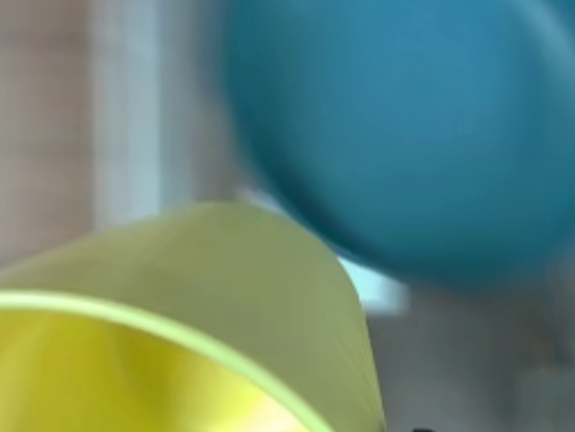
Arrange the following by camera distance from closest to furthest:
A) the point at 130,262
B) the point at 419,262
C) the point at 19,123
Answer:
1. the point at 130,262
2. the point at 419,262
3. the point at 19,123

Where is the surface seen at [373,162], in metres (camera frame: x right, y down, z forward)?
(0.042, -0.026, 0.351)

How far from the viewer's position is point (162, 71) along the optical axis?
0.38 m

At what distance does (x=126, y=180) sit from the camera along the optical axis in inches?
14.84

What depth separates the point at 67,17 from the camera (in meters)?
0.38

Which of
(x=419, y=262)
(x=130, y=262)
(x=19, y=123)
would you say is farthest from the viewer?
(x=19, y=123)

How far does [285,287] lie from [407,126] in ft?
0.85

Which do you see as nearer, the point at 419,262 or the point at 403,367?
the point at 419,262

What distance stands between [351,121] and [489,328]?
0.13m

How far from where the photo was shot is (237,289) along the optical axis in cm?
9.3

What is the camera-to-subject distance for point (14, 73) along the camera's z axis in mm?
377

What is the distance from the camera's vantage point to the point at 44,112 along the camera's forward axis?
37.7 centimetres

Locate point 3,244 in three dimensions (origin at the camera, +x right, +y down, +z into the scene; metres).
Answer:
(-0.133, 0.013, 0.373)

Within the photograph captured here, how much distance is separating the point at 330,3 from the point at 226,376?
236mm

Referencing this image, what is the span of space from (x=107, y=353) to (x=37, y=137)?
0.796 ft

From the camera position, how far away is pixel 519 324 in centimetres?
38.1

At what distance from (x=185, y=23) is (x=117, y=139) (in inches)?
2.64

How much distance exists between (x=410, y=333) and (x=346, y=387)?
0.30 m

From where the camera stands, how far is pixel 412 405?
37.7cm

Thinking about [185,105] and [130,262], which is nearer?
[130,262]

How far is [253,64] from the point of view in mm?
345

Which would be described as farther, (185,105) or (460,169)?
(185,105)

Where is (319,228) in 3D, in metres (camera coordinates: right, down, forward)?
(0.016, 0.006, 0.343)
